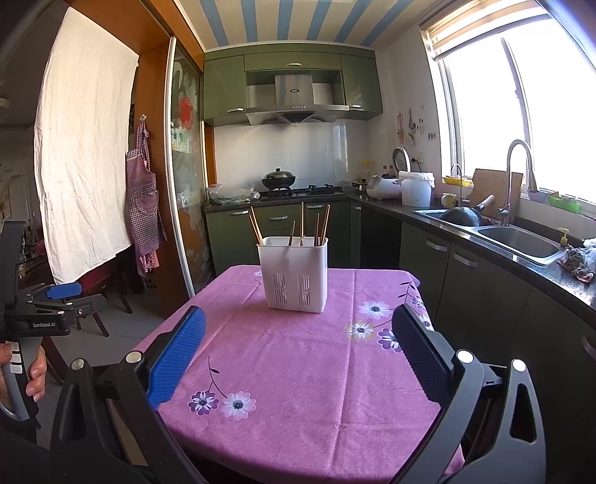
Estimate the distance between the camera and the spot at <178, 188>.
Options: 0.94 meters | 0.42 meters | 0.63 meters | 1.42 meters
1.42 meters
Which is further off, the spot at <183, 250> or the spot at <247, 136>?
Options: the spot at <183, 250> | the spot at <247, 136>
the spot at <247, 136>
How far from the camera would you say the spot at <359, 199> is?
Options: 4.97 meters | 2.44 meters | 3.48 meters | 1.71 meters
1.71 meters
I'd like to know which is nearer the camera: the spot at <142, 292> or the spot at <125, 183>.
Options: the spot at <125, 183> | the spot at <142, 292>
the spot at <125, 183>
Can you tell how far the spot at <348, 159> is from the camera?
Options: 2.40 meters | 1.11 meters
2.40 meters
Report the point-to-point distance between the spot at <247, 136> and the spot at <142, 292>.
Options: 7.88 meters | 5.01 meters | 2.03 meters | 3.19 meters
2.03 meters
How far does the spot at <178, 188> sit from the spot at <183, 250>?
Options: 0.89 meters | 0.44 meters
0.44 meters
